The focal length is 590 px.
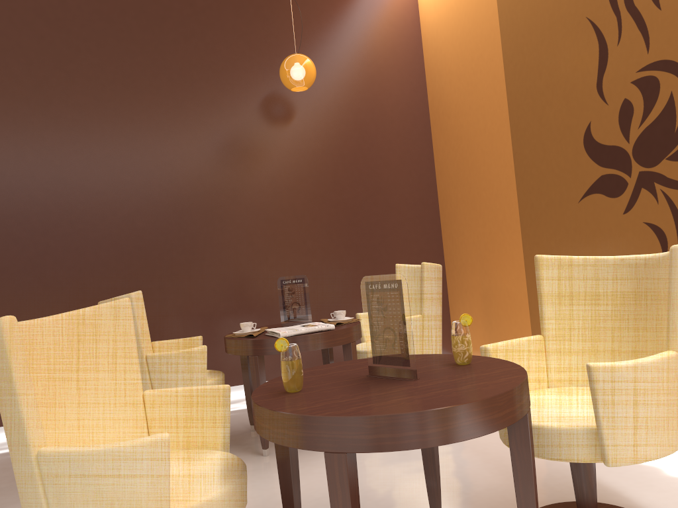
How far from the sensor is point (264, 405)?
1688mm

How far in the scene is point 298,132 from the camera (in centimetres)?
530

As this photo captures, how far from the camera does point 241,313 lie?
510cm

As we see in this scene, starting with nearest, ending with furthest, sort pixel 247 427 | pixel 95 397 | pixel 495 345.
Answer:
1. pixel 95 397
2. pixel 495 345
3. pixel 247 427

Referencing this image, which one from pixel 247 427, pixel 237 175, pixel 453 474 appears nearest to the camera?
pixel 453 474

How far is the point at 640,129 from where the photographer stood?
281cm

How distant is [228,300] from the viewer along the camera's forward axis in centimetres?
508

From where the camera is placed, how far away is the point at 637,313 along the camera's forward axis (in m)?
2.26

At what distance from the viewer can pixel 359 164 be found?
213 inches

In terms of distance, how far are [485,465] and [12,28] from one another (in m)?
4.62

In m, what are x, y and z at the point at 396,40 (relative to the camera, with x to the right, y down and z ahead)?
(0.54, -2.01, 5.52)

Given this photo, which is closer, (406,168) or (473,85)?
(473,85)

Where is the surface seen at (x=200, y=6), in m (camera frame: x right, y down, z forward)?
(-1.21, -2.16, 5.12)

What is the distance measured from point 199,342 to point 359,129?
2585 mm

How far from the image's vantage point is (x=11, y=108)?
14.9 feet

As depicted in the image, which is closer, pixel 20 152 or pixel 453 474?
pixel 453 474

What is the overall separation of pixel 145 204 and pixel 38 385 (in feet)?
10.7

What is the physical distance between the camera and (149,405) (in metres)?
2.10

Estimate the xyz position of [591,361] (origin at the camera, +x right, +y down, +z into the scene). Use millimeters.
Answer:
(1035, 441, 2406)

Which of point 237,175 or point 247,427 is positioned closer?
point 247,427

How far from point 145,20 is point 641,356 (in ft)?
15.0

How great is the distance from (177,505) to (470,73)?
13.0 ft

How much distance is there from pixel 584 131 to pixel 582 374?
4.84 ft
